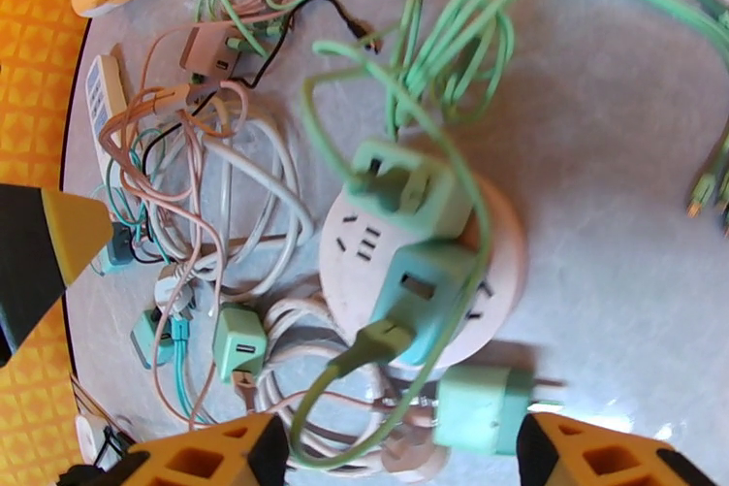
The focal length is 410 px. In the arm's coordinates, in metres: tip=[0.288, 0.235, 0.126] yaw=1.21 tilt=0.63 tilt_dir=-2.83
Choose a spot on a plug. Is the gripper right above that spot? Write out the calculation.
Plug: at (427, 275)
Spot straight below the gripper: (490, 329)
Gap right in the image ~ -0.013 m
Gap up in the image ~ 0.028 m
Image right, in the arm's axes = (cos(yaw), sin(yaw)) = (cos(1.21), sin(1.21)) = (0.353, 0.936)
Image up, in the arm's axes = (-sin(yaw), cos(yaw)) = (-0.936, 0.353)
Move = gap right * image right + gap up * image up = -0.013 * (0.353, 0.936) + 0.028 * (-0.936, 0.353) = (-0.031, -0.002) m
New position = tip + move = (0.288, 0.235) + (-0.031, -0.002) = (0.257, 0.233) m
Length of the move = sqrt((-0.031)**2 + (-0.002)**2) = 0.031 m
Lined up (within 0.02 m)? 0.031 >= 0.02, so no
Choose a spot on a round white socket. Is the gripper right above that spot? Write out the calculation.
Round white socket: at (359, 243)
Spot straight below the gripper: (490, 329)
Gap right in the image ~ -0.065 m
Gap up in the image ~ 0.035 m
Image right, in the arm's axes = (cos(yaw), sin(yaw)) = (cos(1.21), sin(1.21)) = (0.353, 0.936)
Image up, in the arm's axes = (-sin(yaw), cos(yaw)) = (-0.936, 0.353)
Move = gap right * image right + gap up * image up = -0.065 * (0.353, 0.936) + 0.035 * (-0.936, 0.353) = (-0.056, -0.048) m
New position = tip + move = (0.288, 0.235) + (-0.056, -0.048) = (0.232, 0.187) m
Length of the move = sqrt((-0.056)**2 + (-0.048)**2) = 0.074 m
Lined up (within 0.02 m)? 0.074 >= 0.02, so no
